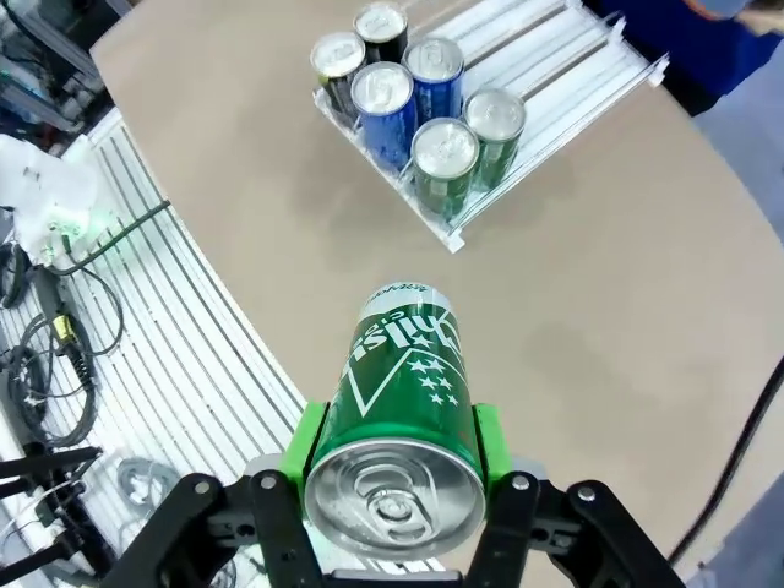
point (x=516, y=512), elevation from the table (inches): 14.3
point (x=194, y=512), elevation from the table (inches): 14.6
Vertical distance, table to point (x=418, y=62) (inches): 5.5
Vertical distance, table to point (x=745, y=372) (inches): 0.0
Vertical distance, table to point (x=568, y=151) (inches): 0.0
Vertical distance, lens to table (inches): 18.1
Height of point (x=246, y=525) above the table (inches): 14.1
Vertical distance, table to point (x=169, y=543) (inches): 15.0
